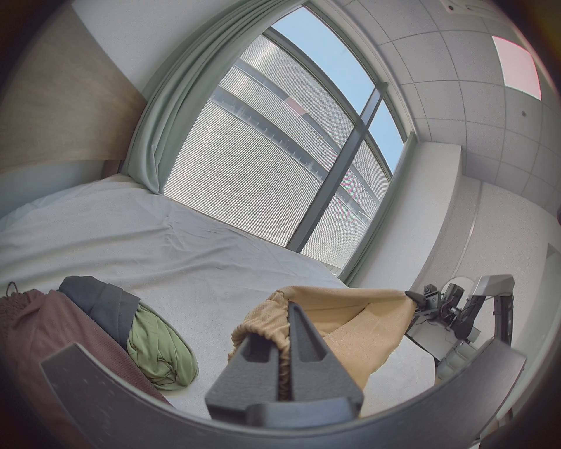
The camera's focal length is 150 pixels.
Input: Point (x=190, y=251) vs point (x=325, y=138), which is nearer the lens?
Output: Point (x=190, y=251)
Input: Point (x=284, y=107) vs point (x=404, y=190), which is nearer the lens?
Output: Point (x=284, y=107)
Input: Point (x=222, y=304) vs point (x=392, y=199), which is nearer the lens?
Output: Point (x=222, y=304)
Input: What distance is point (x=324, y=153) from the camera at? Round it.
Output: About 143 centimeters
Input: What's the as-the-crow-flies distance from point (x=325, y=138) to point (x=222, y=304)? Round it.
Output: About 162 centimeters
